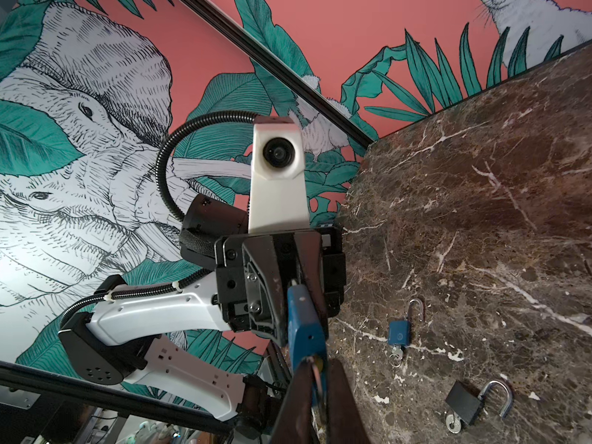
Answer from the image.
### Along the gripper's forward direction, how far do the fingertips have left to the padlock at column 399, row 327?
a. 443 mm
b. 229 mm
b

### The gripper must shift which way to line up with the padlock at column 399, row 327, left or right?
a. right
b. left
a

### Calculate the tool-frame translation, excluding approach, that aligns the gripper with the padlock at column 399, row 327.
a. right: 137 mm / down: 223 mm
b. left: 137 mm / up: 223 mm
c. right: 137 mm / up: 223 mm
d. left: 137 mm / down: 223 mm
a

